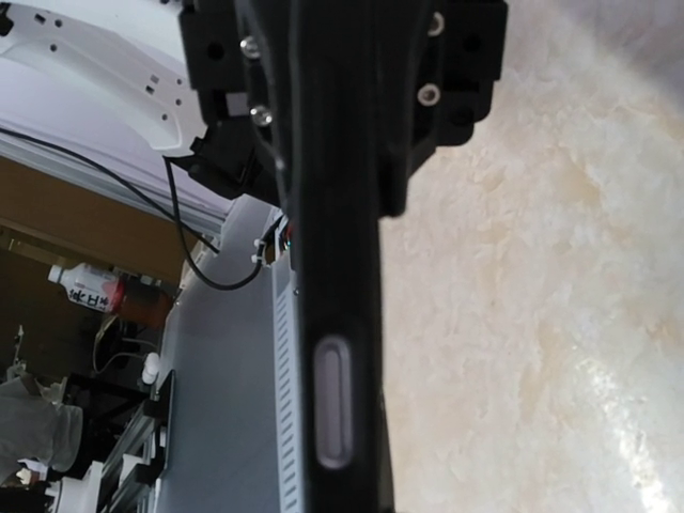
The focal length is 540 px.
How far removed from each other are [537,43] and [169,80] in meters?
0.290

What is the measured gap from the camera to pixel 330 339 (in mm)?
76

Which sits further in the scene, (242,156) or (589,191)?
(242,156)

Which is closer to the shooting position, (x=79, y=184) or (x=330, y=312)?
(x=330, y=312)

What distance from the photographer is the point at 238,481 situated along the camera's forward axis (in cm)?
48.0

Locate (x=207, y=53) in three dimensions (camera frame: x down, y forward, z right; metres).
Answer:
(-0.063, 0.161, -0.040)

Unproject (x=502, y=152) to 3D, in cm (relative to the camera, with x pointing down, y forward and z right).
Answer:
(-6.4, 32.4, 10.2)

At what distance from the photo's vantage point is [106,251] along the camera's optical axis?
166.3cm

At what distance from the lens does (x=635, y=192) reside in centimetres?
23.0

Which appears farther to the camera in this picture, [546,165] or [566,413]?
[546,165]

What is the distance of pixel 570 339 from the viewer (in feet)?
0.774

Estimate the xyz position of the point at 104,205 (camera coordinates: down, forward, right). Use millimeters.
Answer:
(-158, 1607, -720)

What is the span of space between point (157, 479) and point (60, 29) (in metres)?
0.588

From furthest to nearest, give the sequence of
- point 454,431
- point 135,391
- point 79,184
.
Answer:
point 135,391
point 79,184
point 454,431

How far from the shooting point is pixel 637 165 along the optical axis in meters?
0.233

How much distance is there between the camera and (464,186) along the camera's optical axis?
1.138 feet

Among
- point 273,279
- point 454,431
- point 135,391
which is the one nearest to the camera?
point 454,431

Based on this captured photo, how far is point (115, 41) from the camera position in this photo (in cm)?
39.0

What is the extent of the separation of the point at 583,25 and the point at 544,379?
0.208m

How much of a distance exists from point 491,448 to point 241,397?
34.4 centimetres

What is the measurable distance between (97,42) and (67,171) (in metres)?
0.433

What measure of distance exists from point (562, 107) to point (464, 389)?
0.547ft

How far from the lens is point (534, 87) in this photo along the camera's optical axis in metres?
0.316
